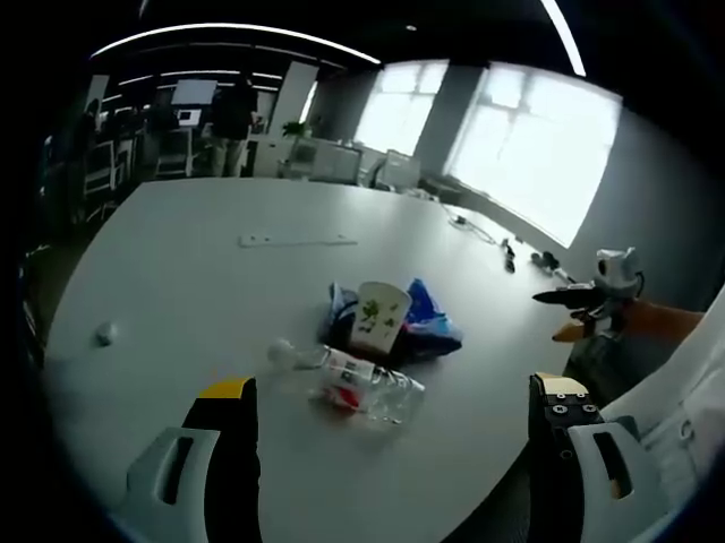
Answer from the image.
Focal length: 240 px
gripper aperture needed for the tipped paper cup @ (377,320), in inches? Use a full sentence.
The tipped paper cup @ (377,320) has a width of 2.4 in.
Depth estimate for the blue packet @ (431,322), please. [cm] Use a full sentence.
The distance from the camera to the blue packet @ (431,322) is 34.0 cm.
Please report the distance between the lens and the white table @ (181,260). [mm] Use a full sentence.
Relative to the camera, the white table @ (181,260) sits at a depth of 326 mm.
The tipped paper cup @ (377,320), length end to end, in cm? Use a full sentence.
Along its longest axis, the tipped paper cup @ (377,320) measures 9.1 cm.
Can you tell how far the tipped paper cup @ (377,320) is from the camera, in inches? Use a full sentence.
Seen from the camera, the tipped paper cup @ (377,320) lies at a depth of 11.4 in.
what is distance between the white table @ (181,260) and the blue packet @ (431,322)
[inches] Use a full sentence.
The straight-line distance between the white table @ (181,260) and the blue packet @ (431,322) is 18.0 in.
